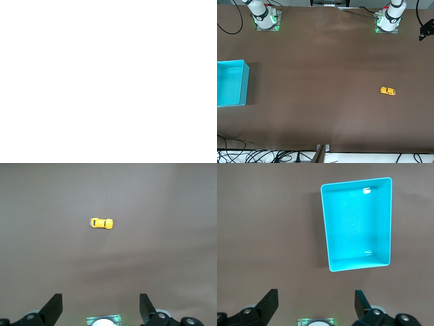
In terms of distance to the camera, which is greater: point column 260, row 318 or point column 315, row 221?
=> Looks like point column 315, row 221.
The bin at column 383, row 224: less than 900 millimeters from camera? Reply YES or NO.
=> YES
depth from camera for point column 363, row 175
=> Around 521 millimeters.
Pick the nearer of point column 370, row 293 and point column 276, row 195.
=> It looks like point column 276, row 195 is nearer.
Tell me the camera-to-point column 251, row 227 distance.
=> Close to 564 millimeters.
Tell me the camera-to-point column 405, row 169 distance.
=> 518 millimeters, roughly.
